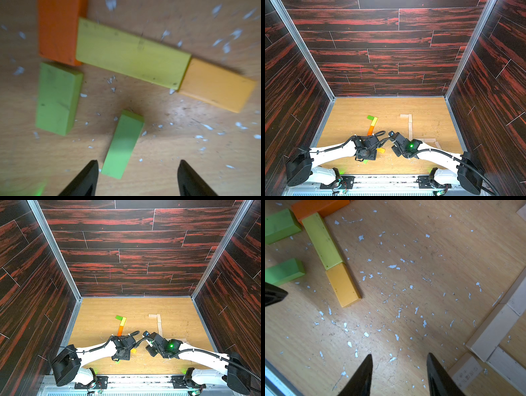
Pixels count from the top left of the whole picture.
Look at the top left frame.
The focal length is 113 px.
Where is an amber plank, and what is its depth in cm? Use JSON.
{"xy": [217, 85], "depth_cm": 9.5}
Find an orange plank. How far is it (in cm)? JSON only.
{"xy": [57, 31], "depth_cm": 8.4}
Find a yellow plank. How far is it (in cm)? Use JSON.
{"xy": [130, 54], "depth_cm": 8.9}
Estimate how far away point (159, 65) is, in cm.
9.1
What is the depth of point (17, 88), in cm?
11.0
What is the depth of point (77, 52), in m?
0.09
